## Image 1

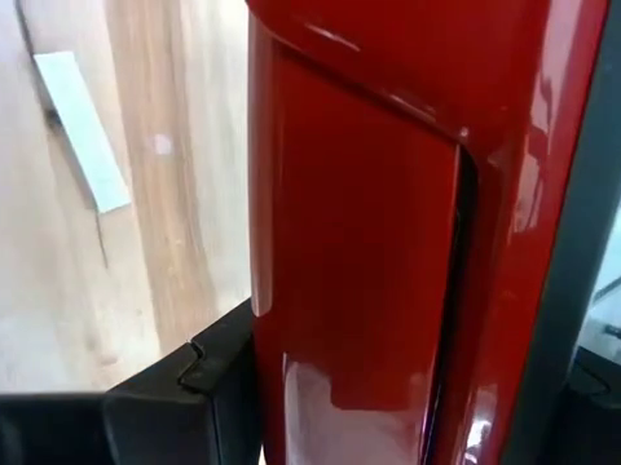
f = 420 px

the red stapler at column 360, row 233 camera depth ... 64 mm
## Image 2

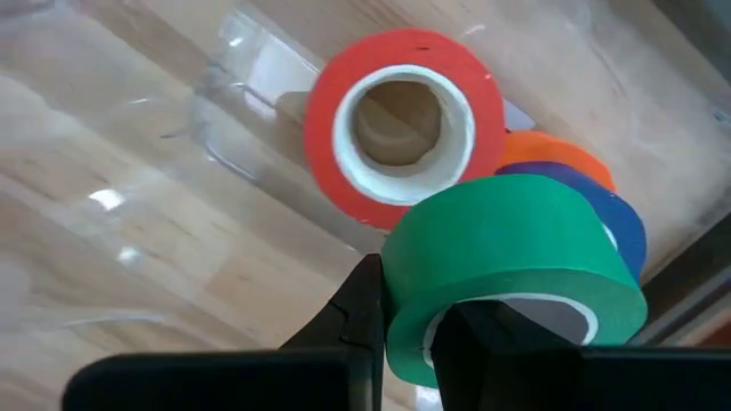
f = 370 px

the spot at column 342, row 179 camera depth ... 111 mm
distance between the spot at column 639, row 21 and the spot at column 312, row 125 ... 136 mm
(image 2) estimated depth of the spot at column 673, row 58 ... 147 mm
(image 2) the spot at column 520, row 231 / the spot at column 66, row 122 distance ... 194 mm
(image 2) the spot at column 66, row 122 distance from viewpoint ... 163 mm
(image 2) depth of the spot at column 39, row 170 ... 171 mm
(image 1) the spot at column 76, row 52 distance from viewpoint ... 117 mm
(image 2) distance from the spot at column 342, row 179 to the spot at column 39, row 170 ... 159 mm
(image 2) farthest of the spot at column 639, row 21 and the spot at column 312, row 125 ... the spot at column 639, row 21
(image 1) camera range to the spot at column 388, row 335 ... 69 mm
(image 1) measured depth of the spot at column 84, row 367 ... 134 mm
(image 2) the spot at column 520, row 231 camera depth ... 73 mm
